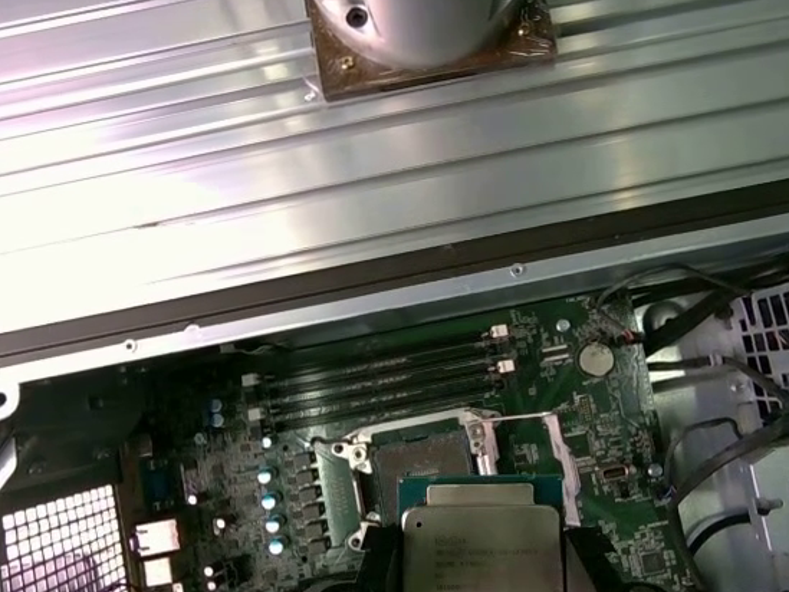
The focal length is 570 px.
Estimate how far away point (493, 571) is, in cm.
14.9
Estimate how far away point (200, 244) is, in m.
0.379
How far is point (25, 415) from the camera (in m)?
0.215
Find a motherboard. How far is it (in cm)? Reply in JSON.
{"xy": [280, 449], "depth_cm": 33.9}
